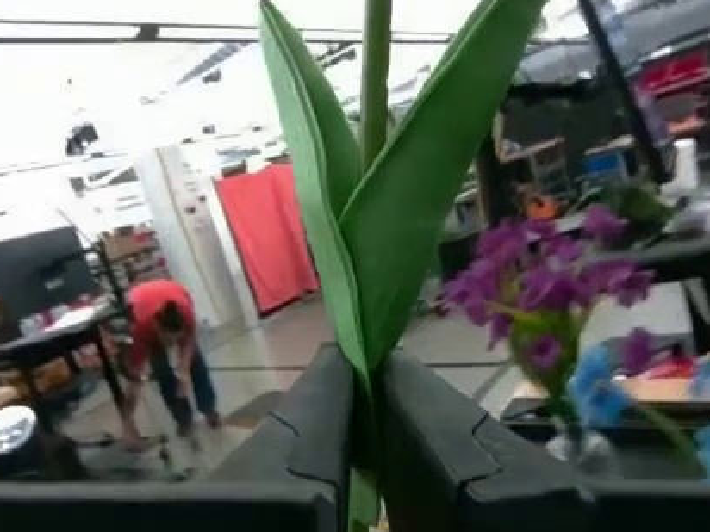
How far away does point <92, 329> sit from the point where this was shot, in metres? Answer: Roughly 3.118 m.
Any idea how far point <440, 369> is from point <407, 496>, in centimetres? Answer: Roughly 345.7 cm.
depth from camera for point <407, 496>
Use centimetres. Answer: Roughly 7.6 cm.
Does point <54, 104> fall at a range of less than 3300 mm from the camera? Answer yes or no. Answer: No.
